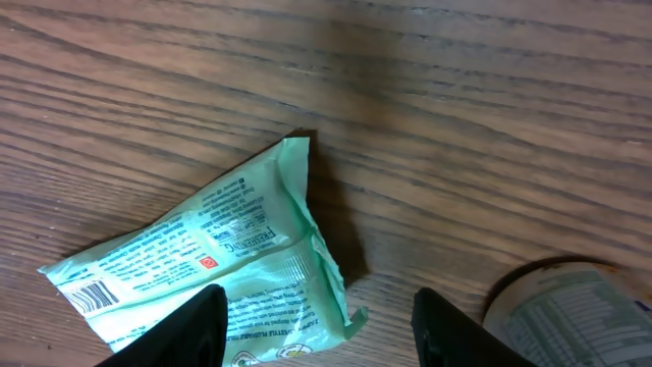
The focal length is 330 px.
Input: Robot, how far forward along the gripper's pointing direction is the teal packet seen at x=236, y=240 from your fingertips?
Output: That'd be 2.9 cm.
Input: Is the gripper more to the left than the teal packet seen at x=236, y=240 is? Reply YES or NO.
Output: NO
